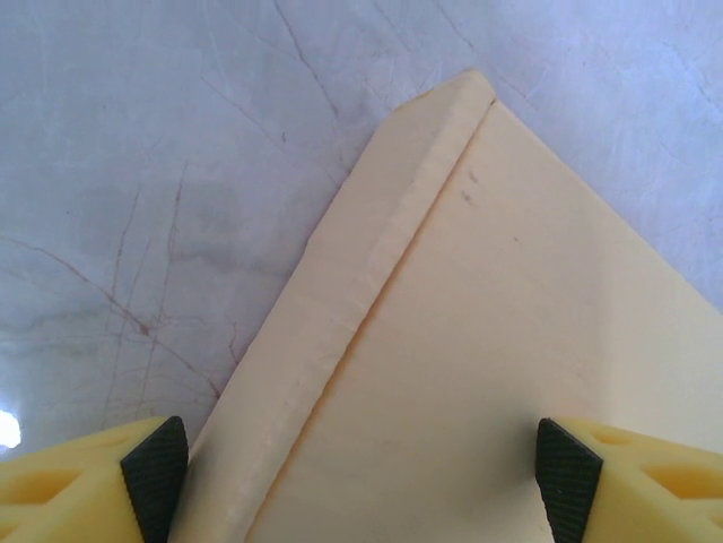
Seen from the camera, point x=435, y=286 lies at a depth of 3.3 inches.
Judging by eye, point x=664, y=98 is 6.0 inches from the camera.
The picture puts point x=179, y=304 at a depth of 3.9 inches.
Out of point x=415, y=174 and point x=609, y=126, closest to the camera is point x=415, y=174.
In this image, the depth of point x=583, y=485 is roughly 2.9 inches.
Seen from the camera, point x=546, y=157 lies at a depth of 3.7 inches.
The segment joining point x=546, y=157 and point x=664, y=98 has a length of 3.7 inches.
